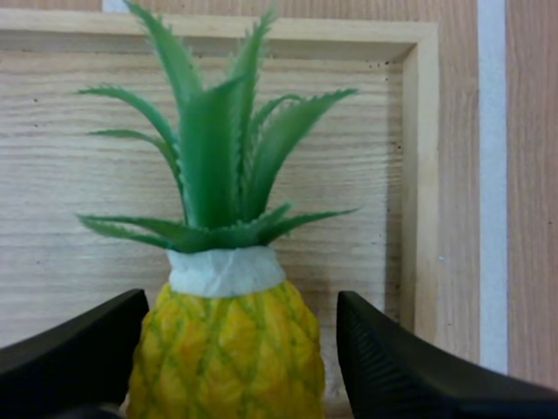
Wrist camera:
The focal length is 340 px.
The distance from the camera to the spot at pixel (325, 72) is 136 millimeters.
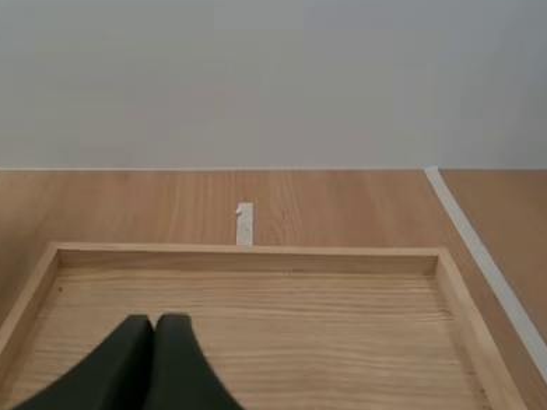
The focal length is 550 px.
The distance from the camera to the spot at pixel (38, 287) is 317 millimeters.
